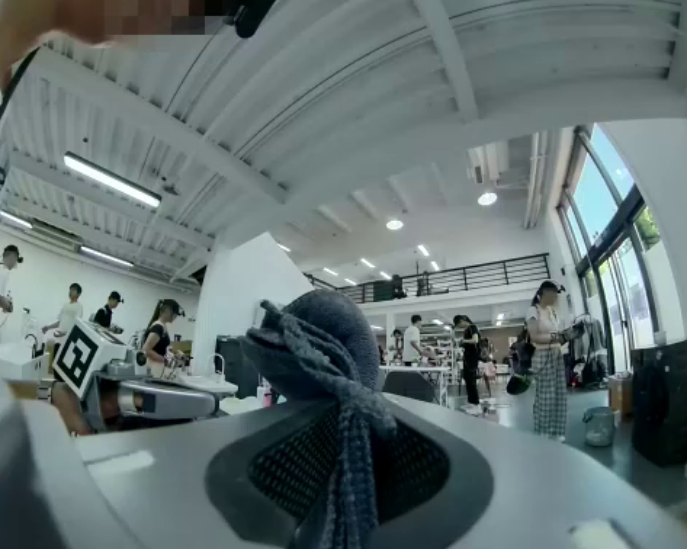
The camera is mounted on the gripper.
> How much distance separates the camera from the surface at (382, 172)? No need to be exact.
about 1.8 m
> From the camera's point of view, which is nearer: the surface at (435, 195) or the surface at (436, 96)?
the surface at (436, 96)
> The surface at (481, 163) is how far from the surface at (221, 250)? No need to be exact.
about 5.8 m
